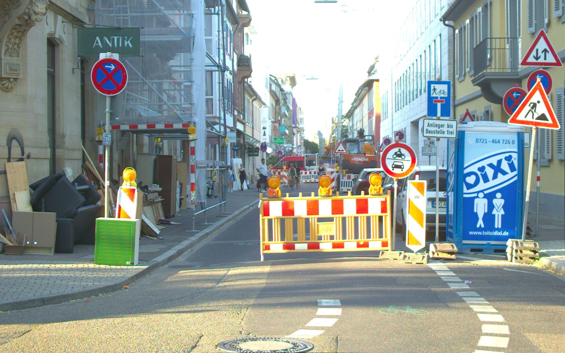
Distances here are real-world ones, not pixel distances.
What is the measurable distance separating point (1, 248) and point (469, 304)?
28.0 feet

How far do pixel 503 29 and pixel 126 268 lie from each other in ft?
73.8

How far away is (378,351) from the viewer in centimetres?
826

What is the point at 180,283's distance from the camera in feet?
45.0

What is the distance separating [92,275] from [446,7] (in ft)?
126

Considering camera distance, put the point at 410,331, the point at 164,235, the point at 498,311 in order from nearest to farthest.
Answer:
the point at 410,331
the point at 498,311
the point at 164,235

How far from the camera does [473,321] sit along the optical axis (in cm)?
1003

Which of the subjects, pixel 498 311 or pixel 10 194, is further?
pixel 10 194

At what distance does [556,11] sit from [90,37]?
12.1 metres

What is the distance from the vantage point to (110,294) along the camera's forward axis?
12424 mm

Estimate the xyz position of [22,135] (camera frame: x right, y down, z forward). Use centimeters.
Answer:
(-444, -64, 1732)

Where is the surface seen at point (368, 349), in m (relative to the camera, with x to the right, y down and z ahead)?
(0.73, 1.45, 8.30)

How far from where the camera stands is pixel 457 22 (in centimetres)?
4614

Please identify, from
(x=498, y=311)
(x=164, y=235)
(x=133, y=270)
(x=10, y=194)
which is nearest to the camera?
(x=498, y=311)

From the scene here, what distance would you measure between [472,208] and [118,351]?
10181 mm

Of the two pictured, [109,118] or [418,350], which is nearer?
[418,350]

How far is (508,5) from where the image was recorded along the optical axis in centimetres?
3314

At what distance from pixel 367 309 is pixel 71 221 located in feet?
26.1

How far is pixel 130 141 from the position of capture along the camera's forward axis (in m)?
25.3

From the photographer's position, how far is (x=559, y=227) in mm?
22770

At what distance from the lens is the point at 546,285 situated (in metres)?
13.4

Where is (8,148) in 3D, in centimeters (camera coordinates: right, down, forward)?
(-461, -41, 1708)
